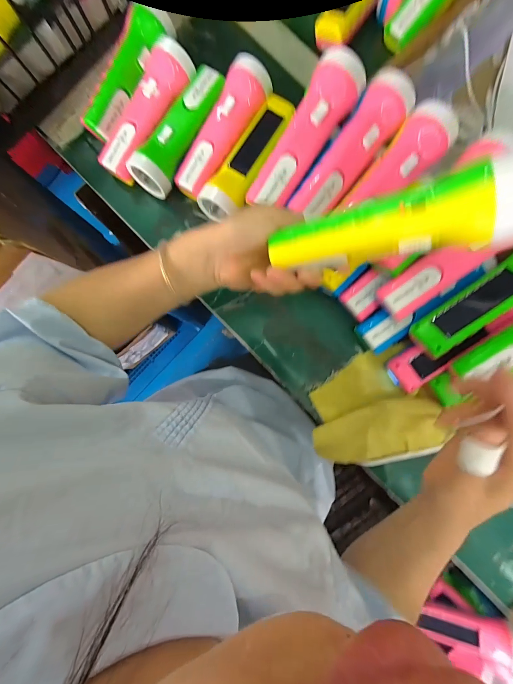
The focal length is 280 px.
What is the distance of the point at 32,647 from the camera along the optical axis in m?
0.094

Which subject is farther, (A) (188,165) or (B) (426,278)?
(A) (188,165)

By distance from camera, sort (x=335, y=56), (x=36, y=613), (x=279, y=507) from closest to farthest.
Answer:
1. (x=36, y=613)
2. (x=279, y=507)
3. (x=335, y=56)

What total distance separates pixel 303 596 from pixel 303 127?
39.3 centimetres

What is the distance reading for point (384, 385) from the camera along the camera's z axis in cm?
35.5

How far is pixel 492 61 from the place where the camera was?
1.172 feet

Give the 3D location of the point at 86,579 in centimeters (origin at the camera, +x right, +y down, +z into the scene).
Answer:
(-6.7, 9.3, 11.0)

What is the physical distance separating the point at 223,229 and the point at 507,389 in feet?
0.837

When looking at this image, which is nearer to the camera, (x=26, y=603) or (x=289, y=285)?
(x=26, y=603)

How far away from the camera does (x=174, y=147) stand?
1.095 ft

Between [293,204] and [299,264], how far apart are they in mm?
109

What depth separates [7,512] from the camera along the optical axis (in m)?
0.123

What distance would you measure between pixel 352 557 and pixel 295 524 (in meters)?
0.181

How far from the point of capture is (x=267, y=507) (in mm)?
217

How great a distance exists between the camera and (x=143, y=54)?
33.8 cm

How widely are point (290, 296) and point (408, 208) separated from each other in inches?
7.58

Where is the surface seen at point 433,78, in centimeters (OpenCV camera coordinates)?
(21.1, -31.4, 33.5)

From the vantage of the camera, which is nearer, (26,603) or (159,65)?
(26,603)

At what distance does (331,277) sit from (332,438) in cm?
19.4

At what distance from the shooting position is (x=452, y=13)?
353 mm

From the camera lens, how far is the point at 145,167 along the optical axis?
328 mm

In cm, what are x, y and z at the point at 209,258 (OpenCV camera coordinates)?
(-4.1, -7.2, 24.3)

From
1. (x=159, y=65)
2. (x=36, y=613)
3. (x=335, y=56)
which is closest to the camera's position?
(x=36, y=613)
